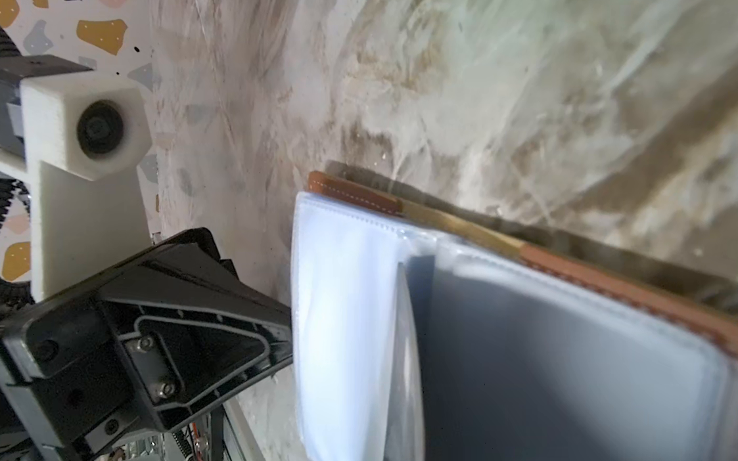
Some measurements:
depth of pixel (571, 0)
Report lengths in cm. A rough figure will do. 8
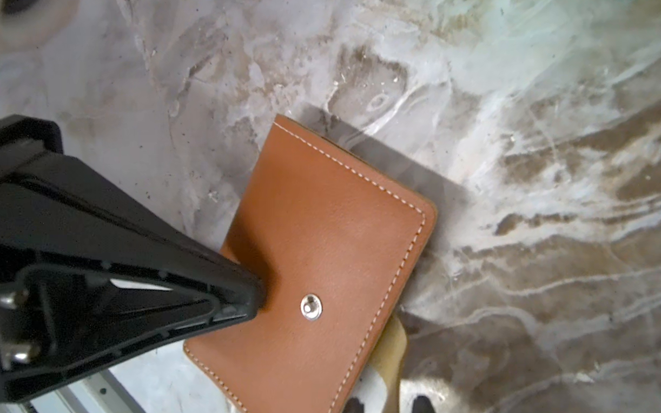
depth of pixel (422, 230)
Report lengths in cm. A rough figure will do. 11
